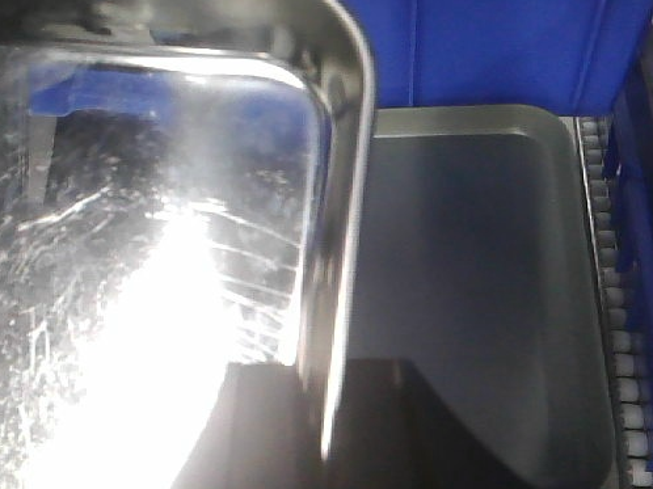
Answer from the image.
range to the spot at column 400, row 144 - 0.392 m
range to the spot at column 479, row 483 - 0.083 m
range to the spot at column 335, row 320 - 0.136 m
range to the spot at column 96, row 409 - 0.176 m
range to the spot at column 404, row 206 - 0.362 m
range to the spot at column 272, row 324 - 0.177 m
